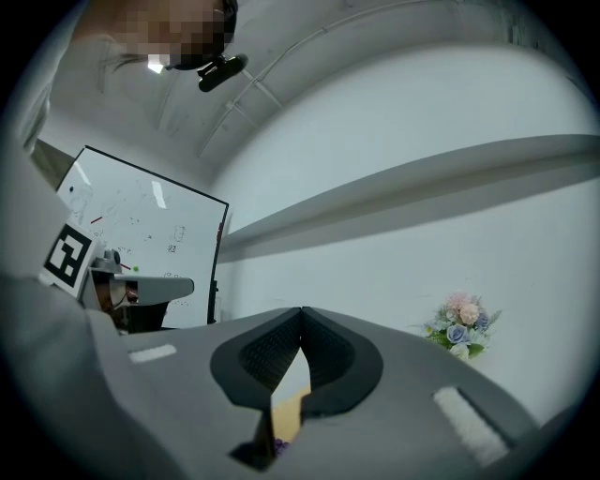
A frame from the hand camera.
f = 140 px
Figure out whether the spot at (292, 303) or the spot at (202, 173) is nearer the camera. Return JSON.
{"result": "spot at (292, 303)"}
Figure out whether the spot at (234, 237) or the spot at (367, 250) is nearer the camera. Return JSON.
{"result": "spot at (367, 250)"}
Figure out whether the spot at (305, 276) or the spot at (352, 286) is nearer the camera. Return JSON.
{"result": "spot at (352, 286)"}
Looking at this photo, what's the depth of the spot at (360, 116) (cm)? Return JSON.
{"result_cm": 52.0}
